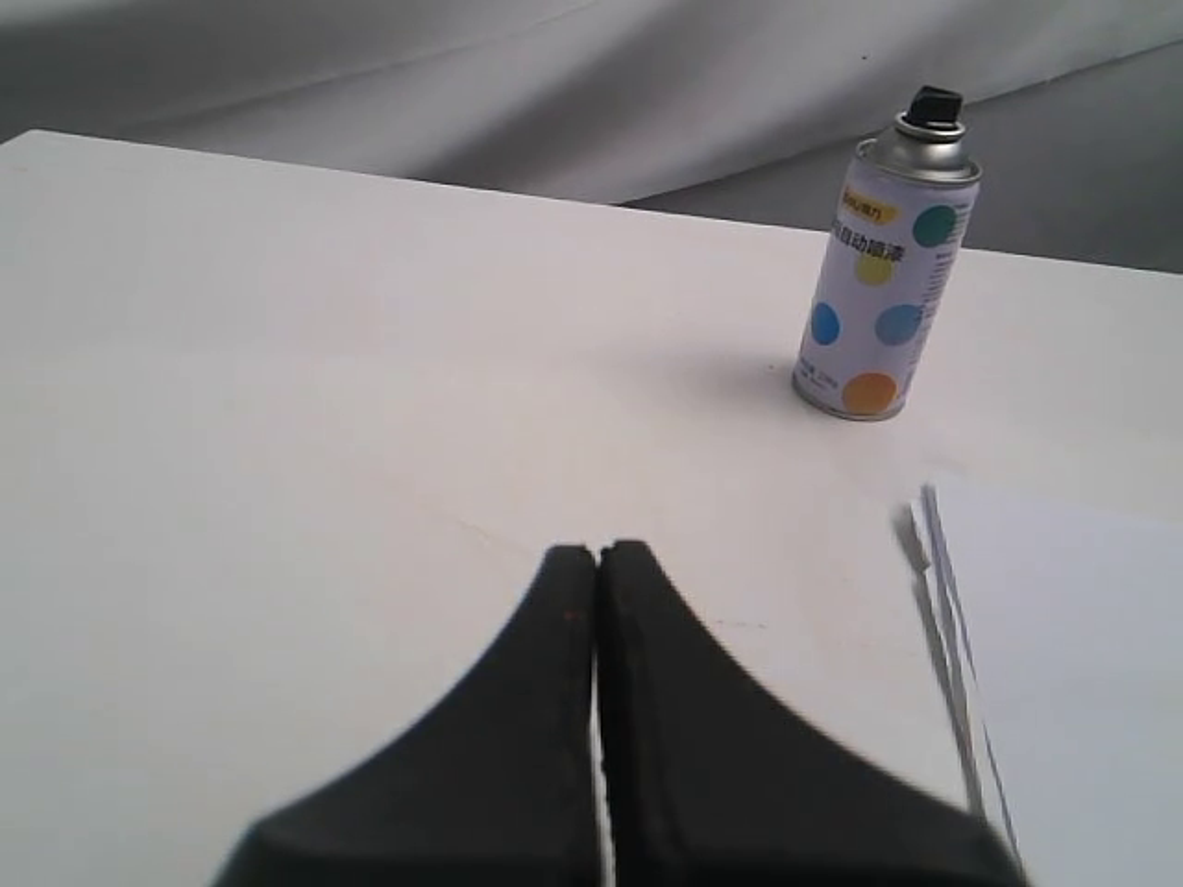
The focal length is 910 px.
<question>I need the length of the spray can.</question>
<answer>16.1 centimeters</answer>
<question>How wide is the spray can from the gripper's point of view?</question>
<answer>5.6 centimeters</answer>
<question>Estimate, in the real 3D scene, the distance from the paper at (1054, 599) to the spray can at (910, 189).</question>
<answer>18.4 centimeters</answer>
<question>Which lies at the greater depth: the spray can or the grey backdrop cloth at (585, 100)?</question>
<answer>the grey backdrop cloth</answer>
